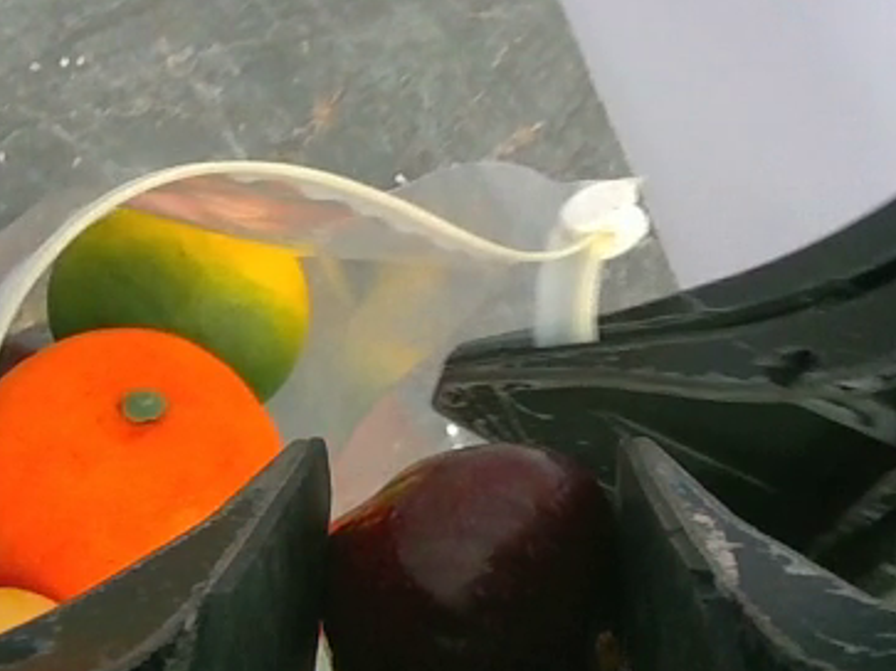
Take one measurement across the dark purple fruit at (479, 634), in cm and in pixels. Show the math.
Real size: about 3.8 cm
Edges: (329, 648), (616, 622)
Size in pixels = sqrt((616 - 329)^2 + (648 - 622)^2) = 288 px
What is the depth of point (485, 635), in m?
0.116
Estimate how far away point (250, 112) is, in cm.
46.8
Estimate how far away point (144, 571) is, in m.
0.093
